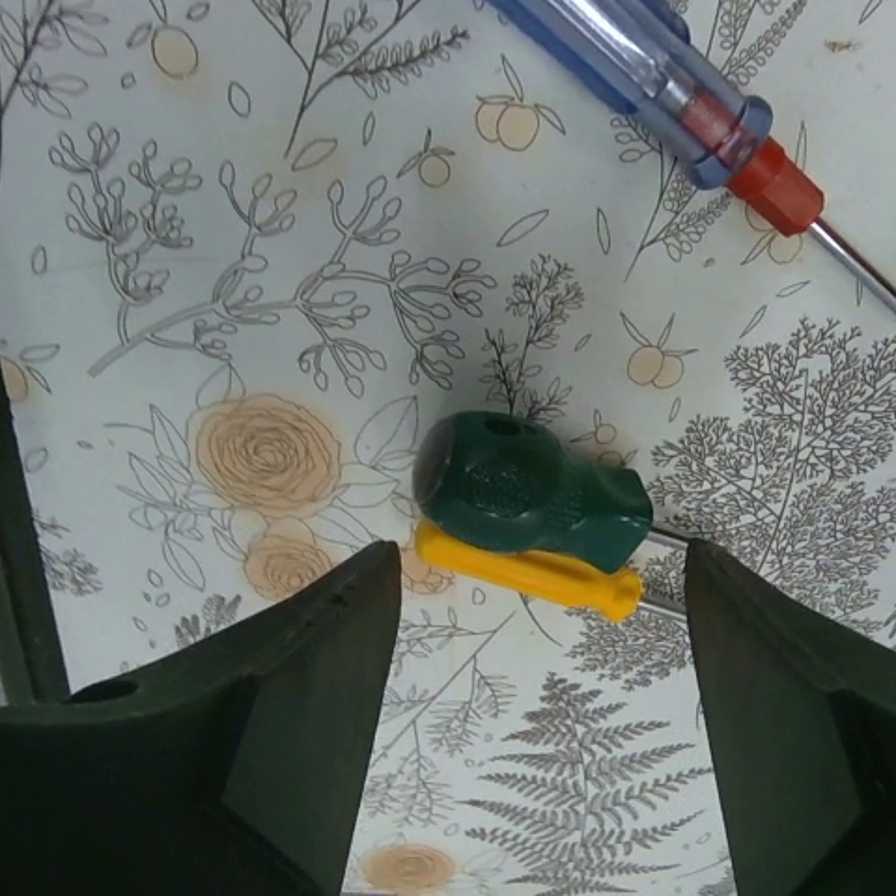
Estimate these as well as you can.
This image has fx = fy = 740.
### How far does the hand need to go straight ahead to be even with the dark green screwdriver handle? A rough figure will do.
Approximately 23 mm.

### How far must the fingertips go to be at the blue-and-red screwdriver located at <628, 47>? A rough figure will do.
Approximately 97 mm.

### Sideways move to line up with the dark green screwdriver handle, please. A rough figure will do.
Left: 10 mm.

